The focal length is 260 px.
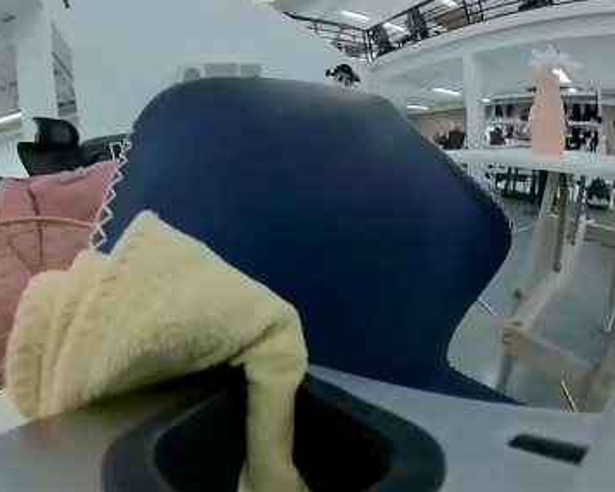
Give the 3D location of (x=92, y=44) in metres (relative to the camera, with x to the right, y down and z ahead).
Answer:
(-2.185, -2.178, 1.763)

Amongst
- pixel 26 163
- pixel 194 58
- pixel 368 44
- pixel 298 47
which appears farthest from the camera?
pixel 368 44

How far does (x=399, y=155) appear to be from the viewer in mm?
273

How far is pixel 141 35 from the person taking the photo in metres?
1.99

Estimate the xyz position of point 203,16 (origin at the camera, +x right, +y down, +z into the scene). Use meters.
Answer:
(-1.109, -2.690, 2.277)

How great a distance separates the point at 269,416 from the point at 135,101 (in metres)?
3.17

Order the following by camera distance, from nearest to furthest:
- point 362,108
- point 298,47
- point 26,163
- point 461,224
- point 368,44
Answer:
point 362,108 < point 461,224 < point 26,163 < point 298,47 < point 368,44

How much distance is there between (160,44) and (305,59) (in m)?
1.92

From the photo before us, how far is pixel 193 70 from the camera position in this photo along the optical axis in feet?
7.62

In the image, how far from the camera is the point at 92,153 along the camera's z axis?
3.999 ft

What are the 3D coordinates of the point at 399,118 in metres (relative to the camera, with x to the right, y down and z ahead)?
(0.110, -0.146, 0.284)

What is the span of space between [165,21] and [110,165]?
2658 millimetres

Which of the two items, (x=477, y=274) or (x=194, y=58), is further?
(x=194, y=58)

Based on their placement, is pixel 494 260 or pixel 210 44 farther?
pixel 210 44

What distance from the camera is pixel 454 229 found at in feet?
0.98

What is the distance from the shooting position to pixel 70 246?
2.279ft

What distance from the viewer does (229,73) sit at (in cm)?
256.9

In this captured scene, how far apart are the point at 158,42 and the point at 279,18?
1672 millimetres

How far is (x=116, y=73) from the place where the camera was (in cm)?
199.5

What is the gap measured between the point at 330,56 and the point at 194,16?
2004 millimetres

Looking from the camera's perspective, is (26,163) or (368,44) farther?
(368,44)

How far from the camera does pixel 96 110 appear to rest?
78.68 inches

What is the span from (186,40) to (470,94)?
15.936 ft
